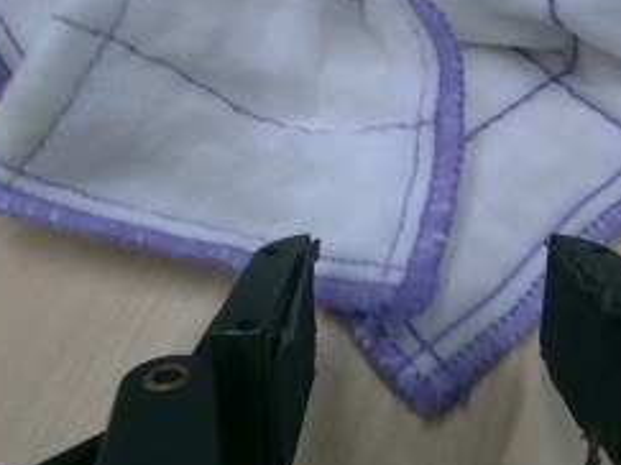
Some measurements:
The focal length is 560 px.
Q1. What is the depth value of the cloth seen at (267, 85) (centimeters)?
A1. 14.3 cm.

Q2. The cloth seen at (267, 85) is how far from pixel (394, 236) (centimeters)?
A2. 5.9 cm.

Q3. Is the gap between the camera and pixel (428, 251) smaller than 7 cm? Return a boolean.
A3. False

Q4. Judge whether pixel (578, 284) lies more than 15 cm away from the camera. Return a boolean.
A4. False

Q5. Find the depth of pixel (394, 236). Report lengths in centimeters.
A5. 10.7 cm.

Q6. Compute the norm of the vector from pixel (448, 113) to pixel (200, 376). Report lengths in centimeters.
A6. 9.7 cm.

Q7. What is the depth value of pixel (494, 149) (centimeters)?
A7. 14.0 cm.

